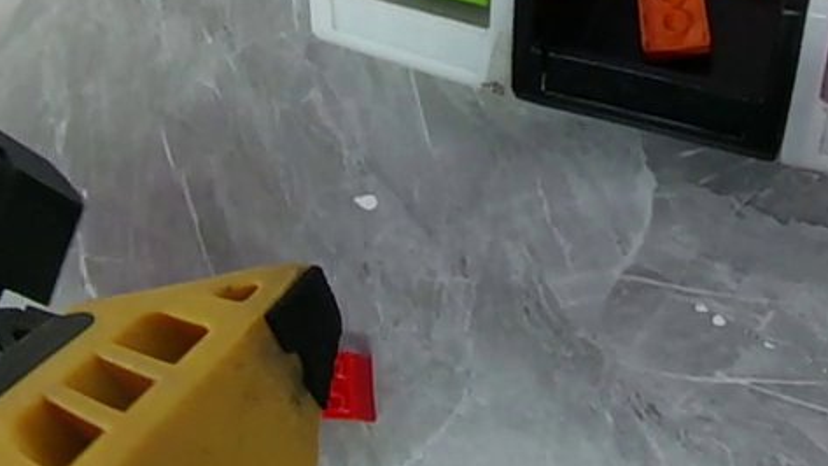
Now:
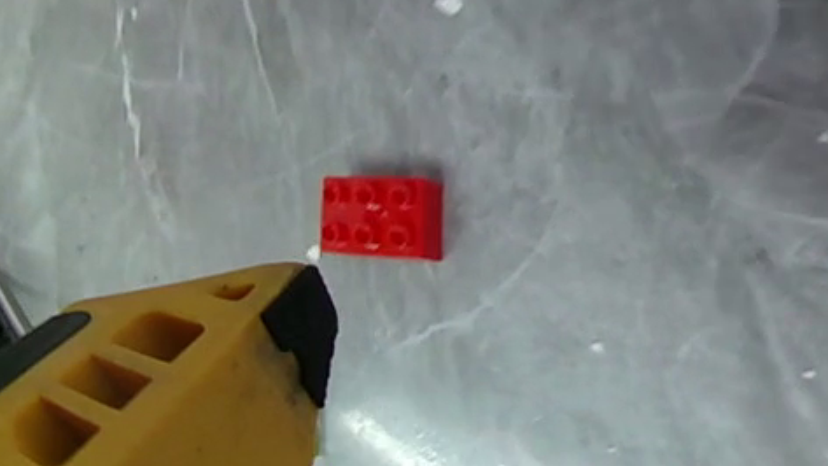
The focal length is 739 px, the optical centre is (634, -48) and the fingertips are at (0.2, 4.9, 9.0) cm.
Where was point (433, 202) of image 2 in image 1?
[363, 372]
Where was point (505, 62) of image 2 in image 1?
[417, 252]
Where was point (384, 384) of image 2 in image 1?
out of view
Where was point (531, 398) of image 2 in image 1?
out of view
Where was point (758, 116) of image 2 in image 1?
[640, 293]
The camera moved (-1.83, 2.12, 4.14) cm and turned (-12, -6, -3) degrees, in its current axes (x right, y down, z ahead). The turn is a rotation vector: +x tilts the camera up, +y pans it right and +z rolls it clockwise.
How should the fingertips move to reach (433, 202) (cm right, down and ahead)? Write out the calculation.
Same point in image 1: (363, 372)
Lens distortion: too large to triangulate
Depth by eye ≈ 27.0 cm
Right of the camera ≈ -7.9 cm
Down from the camera ≈ 9.8 cm
From the fingertips = (right, down, depth) - fingertips = (-7.9, 9.8, 27.0) - (0.2, 4.9, 9.0) = (-8.1, 4.9, 18.0) cm
Would the fingertips close on that exact spot? no
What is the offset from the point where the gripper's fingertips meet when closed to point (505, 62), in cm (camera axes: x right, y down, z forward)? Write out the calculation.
Same point in image 1: (417, 252)
Lens distortion: small
Corrected for the turn = (417, 252) rotated by (12, 6, 3) degrees = (499, 70)
Parallax in y = 70 - 62 = 8 px, too small to triangulate
Depth by eye ≈ 29.9 cm
Right of the camera = (x - centre x) * depth / focal length = (505 - 634) * 29.9 / 739 = -5.2 cm
Down from the camera = (y - centre y) * depth / focal length = (62 - (-48)) * 29.9 / 739 = 4.5 cm
From the fingertips = (right, down, depth) - fingertips = (-5.2, 4.5, 29.9) - (0.2, 4.9, 9.0) = (-5.4, -0.4, 20.9) cm
Would the fingertips close on that exact spot? no
